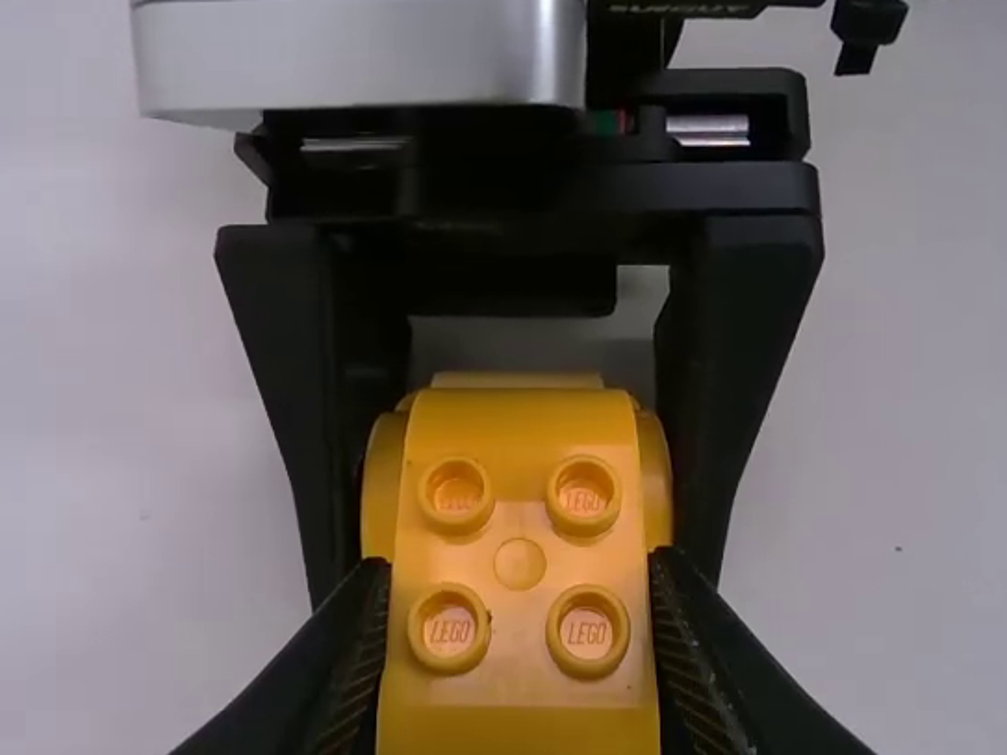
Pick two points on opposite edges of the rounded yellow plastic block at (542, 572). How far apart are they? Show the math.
Physical span ≈ 3.1 cm
Opposite edges: (394, 572), (646, 572)
Span in pixels = 646 − 394 = 252 px
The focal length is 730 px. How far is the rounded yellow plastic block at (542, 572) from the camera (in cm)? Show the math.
Depth = focal length × physical span / span in pixels = 730 × 3.1 / 252 = 9.0 cm
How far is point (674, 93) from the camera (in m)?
0.118
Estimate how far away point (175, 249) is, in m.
0.204
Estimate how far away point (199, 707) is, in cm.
13.4
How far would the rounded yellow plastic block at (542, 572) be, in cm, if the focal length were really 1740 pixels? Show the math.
Depth = focal length × physical span / span in pixels = 1740 × 3.1 / 252 = 21.4 cm
